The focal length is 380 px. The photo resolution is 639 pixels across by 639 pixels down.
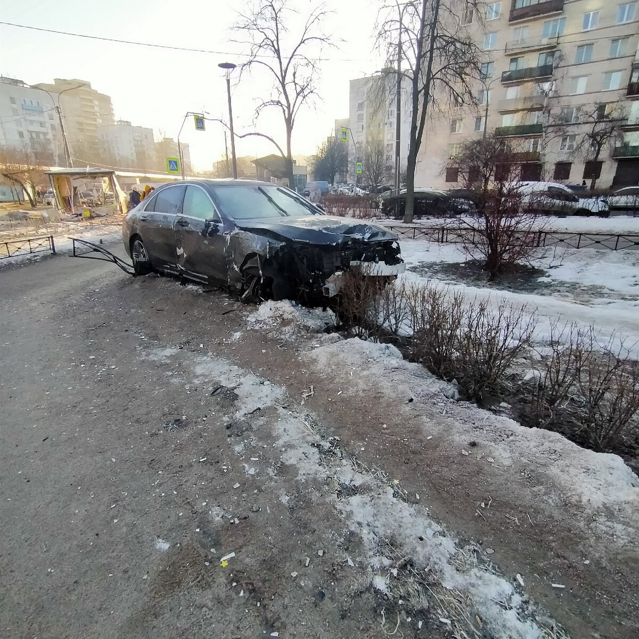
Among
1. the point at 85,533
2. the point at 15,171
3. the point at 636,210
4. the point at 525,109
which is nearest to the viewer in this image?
the point at 85,533

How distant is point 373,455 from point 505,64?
47.1 meters

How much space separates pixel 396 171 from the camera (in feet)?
71.3

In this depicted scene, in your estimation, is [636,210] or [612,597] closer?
[612,597]

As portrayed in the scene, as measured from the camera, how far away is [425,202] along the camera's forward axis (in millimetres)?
19953

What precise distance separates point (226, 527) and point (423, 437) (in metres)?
1.31

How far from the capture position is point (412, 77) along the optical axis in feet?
51.5

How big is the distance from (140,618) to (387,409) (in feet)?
6.07

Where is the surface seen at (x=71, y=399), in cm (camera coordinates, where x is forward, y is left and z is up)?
(324, 210, -68)

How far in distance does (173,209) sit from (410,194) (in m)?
13.0

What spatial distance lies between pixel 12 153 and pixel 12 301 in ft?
152

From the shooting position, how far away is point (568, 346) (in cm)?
396

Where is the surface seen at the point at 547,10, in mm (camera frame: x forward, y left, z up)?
(33688, -20131, 27225)

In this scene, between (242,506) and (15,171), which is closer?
(242,506)

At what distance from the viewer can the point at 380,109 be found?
1759 centimetres

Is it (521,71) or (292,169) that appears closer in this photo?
(292,169)

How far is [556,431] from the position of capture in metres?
2.69

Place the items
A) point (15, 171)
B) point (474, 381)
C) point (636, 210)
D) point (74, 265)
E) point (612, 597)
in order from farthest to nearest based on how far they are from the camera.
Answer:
point (15, 171)
point (636, 210)
point (74, 265)
point (474, 381)
point (612, 597)

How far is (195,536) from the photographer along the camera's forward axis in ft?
6.24

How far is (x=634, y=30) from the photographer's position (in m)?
31.4

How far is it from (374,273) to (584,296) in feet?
14.6

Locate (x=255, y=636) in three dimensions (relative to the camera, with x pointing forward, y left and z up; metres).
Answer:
(1.46, 0.24, -1.21)

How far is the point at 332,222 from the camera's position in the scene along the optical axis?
4.71 m
